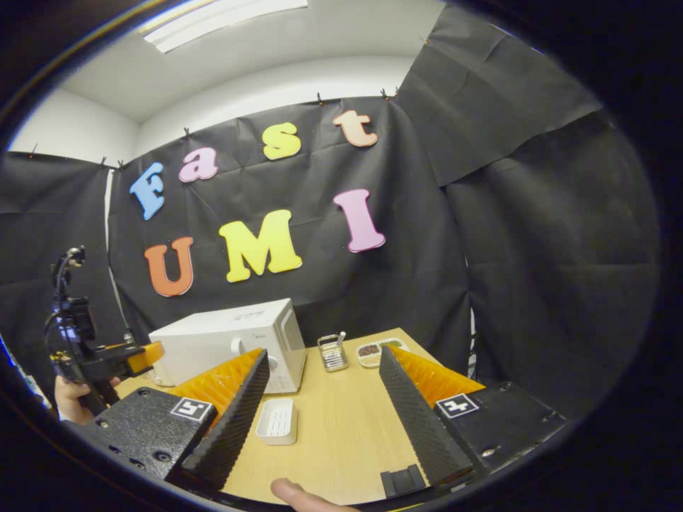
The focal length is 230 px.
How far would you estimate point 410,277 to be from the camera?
3.211ft

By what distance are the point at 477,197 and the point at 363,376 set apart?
2.685 feet

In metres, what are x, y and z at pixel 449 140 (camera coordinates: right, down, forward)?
(0.475, -0.552, 0.780)

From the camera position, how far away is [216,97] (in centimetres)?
102.3

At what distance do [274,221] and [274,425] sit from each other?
2.925ft

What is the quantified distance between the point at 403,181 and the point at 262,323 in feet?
2.921

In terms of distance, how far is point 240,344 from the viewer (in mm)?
473

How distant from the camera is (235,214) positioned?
96.4cm

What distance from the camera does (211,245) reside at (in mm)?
930

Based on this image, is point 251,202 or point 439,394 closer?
point 439,394

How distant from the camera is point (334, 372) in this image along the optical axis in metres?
0.608

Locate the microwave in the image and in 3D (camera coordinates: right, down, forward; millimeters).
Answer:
[230, 340], at (-270, 238, 479)

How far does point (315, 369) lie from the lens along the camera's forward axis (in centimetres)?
64.3

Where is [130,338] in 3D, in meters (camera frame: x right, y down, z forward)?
(-0.809, 0.370, 0.543)

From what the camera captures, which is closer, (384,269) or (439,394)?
(439,394)

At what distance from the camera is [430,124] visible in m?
0.835

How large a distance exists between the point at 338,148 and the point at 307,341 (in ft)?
3.415

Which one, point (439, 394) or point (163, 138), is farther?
point (163, 138)

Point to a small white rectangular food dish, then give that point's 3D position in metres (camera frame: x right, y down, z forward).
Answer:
(277,420), at (-0.115, 0.377, 0.333)
